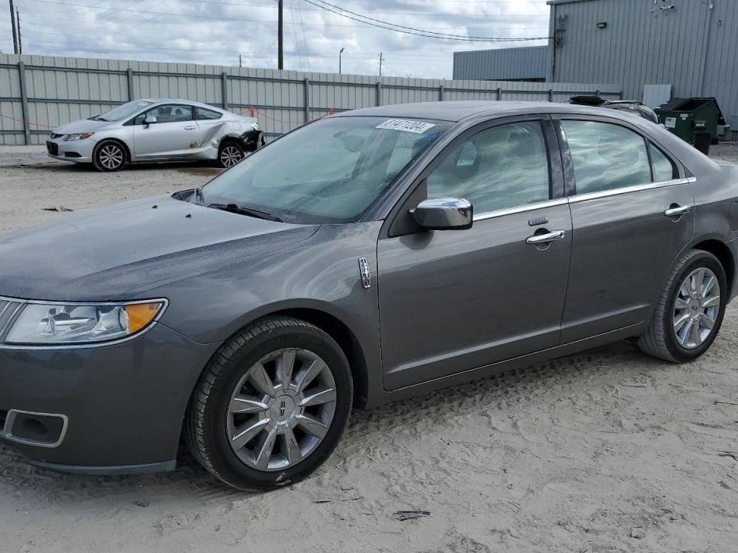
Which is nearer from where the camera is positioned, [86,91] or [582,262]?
[582,262]

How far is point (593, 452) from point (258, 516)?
162 cm

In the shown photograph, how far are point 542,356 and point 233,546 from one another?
2036 mm

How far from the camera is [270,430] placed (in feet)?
11.2

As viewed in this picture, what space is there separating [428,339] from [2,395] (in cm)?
182

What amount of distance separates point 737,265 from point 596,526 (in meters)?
2.75

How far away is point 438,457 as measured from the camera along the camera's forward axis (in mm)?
3850

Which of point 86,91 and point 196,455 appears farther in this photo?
point 86,91

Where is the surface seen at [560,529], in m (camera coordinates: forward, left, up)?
(3.22, -0.74, -0.97)

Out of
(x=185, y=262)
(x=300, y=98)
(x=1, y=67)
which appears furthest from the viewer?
(x=300, y=98)

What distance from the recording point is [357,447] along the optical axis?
3960 millimetres

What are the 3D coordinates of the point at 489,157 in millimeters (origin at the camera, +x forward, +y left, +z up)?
(4218, -597, 591)

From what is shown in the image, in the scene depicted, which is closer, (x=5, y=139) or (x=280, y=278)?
(x=280, y=278)

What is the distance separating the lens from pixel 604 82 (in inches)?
1537

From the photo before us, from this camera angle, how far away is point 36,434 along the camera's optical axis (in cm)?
314

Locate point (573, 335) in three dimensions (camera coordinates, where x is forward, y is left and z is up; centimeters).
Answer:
(450, -109, -32)

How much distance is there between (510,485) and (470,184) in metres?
1.44

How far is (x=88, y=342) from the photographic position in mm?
3064

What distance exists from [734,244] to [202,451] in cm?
364

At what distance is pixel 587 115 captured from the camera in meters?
4.72

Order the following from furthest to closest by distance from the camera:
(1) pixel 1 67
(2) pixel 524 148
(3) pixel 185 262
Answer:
1. (1) pixel 1 67
2. (2) pixel 524 148
3. (3) pixel 185 262

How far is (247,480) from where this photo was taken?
11.1 feet

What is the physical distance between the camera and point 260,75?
2873 centimetres
